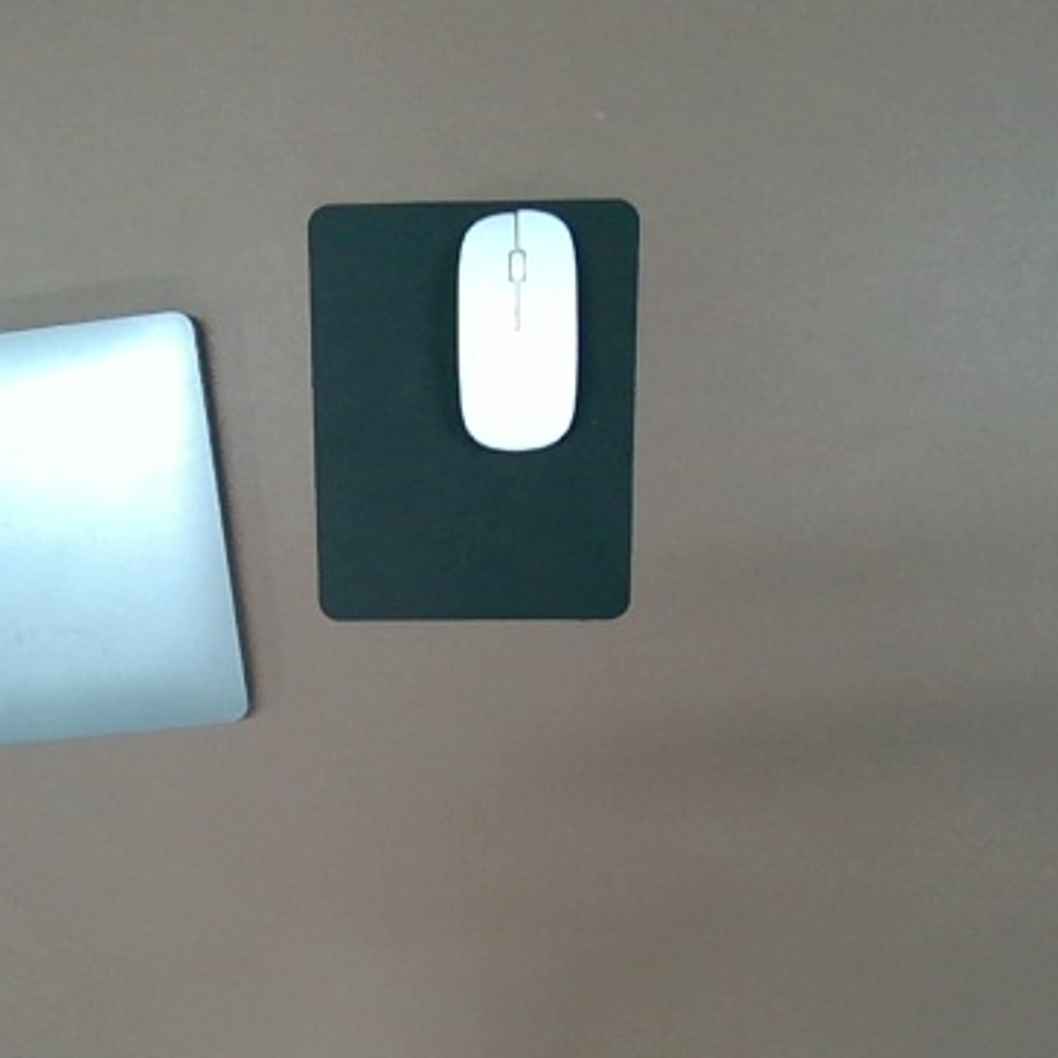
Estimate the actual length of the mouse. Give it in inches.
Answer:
Roughly 4.4 in.
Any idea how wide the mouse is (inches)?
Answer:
Roughly 2.3 in.
